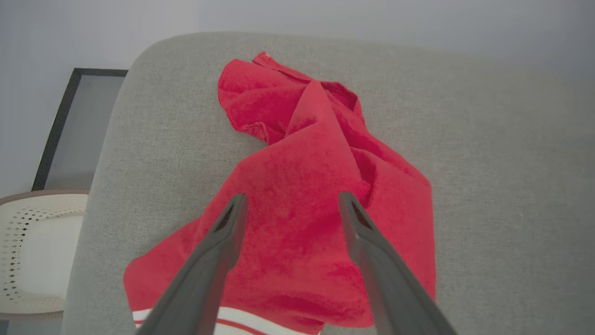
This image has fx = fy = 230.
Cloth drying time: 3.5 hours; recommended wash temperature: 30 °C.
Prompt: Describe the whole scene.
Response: A crumpled red cloth with white stripes near one end lies on a grey, fabric-like surface with a rounded corner. Two dark gripper fingers reach in from the bottom of the view. At the left, part of a pale basket-like container with small holes and a dark-edged grey panel can be seen.

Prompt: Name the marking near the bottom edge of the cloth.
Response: White stripes

Prompt: How far is pixel (305,159) to the garment near (302,153)?
Response: roughly 0.4 centimetres

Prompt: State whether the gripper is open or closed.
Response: Open

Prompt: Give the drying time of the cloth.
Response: 3.5 hours

